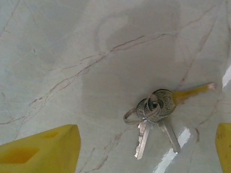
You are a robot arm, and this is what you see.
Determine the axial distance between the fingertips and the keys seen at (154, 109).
About 0.020 m
